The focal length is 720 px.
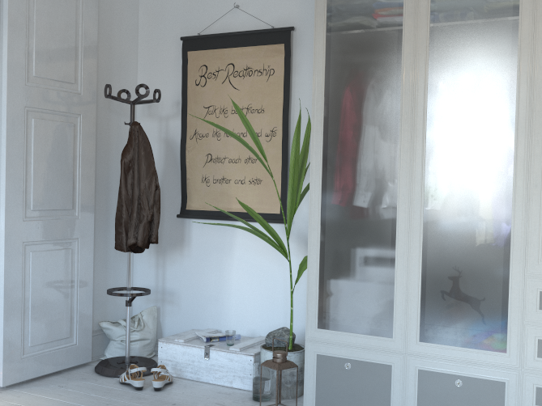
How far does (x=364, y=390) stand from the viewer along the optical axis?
10.4 feet

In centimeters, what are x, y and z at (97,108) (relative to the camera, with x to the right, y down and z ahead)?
(-106, -58, 439)

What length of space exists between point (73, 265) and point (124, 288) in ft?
1.12

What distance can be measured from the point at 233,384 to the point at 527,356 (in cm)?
164

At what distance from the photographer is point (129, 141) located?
4.09 meters

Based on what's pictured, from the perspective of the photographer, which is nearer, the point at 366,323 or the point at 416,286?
the point at 416,286

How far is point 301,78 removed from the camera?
163 inches

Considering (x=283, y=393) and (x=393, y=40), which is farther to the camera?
(x=393, y=40)

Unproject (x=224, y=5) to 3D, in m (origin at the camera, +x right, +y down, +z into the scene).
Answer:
(-0.28, -1.21, 4.38)

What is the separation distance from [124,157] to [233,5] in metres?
1.16

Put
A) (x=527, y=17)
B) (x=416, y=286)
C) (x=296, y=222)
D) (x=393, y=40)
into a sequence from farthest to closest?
(x=393, y=40), (x=296, y=222), (x=416, y=286), (x=527, y=17)

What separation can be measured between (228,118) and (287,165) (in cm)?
49

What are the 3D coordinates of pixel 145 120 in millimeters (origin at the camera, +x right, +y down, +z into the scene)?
(-819, -536, 4684)

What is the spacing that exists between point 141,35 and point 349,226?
8.19 feet

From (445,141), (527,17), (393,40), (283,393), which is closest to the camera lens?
(527,17)

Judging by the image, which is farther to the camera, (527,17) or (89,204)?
(89,204)

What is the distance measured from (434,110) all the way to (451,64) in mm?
459

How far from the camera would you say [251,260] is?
4.31 meters

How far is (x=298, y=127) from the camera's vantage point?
3661mm

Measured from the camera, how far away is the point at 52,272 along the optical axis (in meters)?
3.99

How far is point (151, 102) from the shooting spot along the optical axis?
166 inches

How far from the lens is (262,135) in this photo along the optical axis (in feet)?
13.9

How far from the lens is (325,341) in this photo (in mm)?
3268
